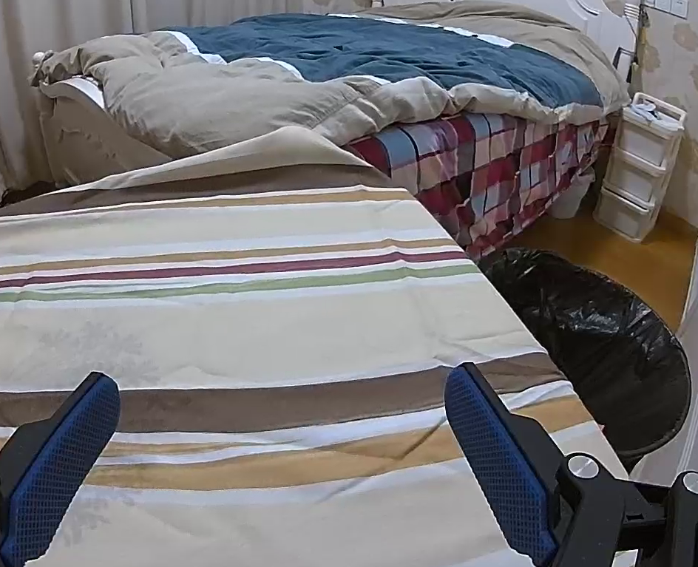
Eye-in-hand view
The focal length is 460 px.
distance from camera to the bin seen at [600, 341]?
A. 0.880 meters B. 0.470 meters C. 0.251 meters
B.
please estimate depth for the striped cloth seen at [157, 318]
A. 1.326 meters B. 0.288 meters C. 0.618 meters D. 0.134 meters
B.
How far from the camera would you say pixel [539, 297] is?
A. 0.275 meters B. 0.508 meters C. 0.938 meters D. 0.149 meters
B.
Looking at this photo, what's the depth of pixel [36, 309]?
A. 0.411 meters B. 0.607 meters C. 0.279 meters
C.
